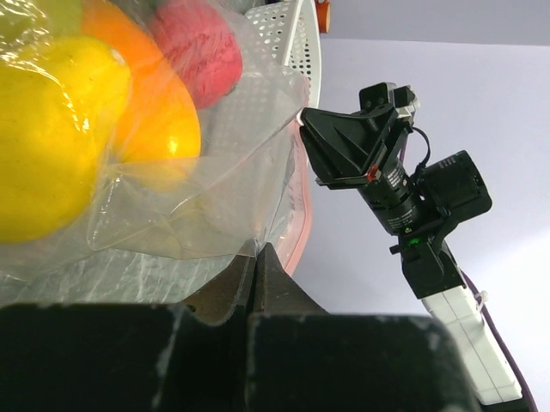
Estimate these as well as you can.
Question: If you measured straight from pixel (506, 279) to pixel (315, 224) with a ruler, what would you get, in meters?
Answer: Pixel (315, 224) lies at a distance from pixel (506, 279) of about 0.440 meters.

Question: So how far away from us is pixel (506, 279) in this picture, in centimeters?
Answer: The camera is separated from pixel (506, 279) by 73.4 centimeters.

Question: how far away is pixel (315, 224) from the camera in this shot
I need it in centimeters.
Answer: The camera is separated from pixel (315, 224) by 85.2 centimeters.

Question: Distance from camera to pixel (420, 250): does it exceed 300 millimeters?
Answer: Yes

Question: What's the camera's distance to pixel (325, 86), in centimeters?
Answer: The range from the camera to pixel (325, 86) is 91.2 centimeters.

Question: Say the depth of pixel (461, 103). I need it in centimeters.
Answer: The estimated depth of pixel (461, 103) from the camera is 81.8 centimeters.

